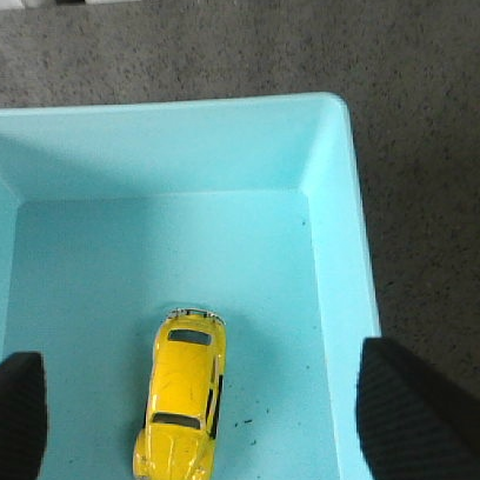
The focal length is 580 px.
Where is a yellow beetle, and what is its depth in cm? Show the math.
Position in the image: (184, 404)
Endpoints: (148, 399), (220, 407)
Apparent size = √((220 - 148)² + (407 - 399)²) = 72 px
True size ≈ 4.3 cm
Depth = focal length · true size / apparent size = 580 · 4.3 / 72 = 34.6 cm
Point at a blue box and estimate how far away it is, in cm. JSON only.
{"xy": [352, 213], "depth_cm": 32.4}
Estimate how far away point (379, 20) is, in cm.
51.0
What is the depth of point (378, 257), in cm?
42.4
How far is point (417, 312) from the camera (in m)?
0.408
